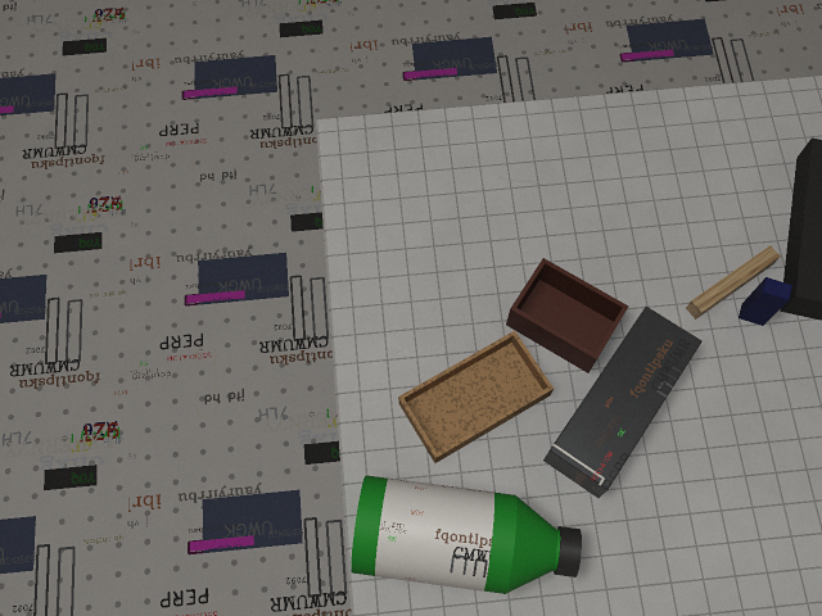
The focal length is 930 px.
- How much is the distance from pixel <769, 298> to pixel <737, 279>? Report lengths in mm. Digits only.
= 42
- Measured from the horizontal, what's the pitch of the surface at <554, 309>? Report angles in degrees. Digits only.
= 0
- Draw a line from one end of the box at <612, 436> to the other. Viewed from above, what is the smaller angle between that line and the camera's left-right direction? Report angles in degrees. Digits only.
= 54
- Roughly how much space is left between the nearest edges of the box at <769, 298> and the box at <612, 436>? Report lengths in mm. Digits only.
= 47
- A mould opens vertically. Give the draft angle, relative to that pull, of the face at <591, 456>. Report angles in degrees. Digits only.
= 90
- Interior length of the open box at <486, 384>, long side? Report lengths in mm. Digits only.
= 89
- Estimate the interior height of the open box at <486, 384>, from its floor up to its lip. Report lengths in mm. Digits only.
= 16
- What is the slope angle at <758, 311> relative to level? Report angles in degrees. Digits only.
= 90
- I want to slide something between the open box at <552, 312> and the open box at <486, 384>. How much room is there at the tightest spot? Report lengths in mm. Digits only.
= 7
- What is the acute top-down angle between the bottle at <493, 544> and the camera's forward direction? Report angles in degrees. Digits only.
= 82
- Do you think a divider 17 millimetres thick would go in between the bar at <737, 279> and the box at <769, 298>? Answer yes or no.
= No.
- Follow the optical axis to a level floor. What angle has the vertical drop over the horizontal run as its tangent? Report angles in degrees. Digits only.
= 69
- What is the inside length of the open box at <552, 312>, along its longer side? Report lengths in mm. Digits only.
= 62
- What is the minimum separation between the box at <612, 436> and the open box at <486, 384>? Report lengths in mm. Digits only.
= 21
